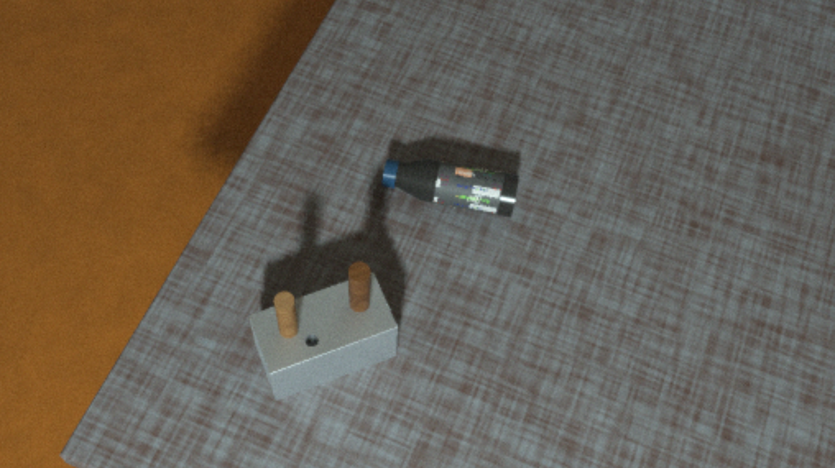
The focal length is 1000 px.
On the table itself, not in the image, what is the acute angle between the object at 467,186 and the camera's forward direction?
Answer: 84 deg
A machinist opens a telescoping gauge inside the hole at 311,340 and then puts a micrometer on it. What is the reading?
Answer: 1.2 centimeters
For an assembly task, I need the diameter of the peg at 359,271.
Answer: 1.9 centimeters
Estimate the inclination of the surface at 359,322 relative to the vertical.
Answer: 90 deg
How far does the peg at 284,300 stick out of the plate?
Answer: 6.1 centimeters
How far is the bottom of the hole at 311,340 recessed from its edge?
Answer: 1.8 centimeters
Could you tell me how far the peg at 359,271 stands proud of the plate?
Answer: 6.4 centimeters
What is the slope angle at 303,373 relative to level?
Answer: 90 deg
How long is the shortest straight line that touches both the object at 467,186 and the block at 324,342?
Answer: 11.9 centimeters
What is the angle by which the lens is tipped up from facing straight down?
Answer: 29 deg
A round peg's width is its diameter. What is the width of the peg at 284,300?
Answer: 1.7 centimeters
